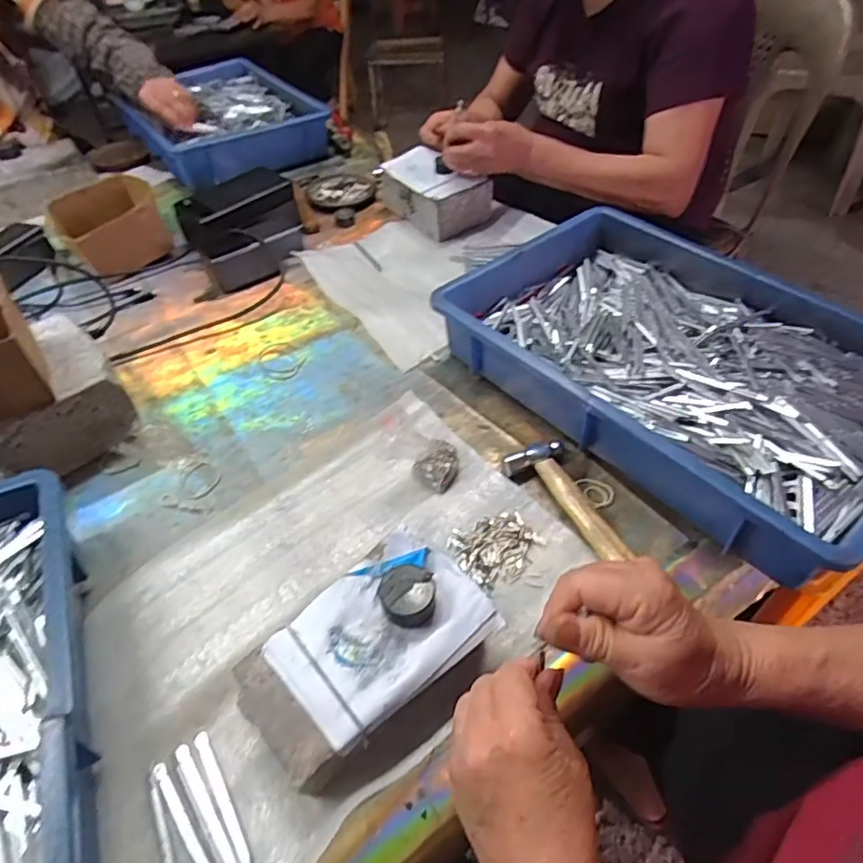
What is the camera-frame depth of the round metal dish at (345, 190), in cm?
94.2
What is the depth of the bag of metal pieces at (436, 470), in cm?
53.6
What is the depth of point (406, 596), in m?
0.392
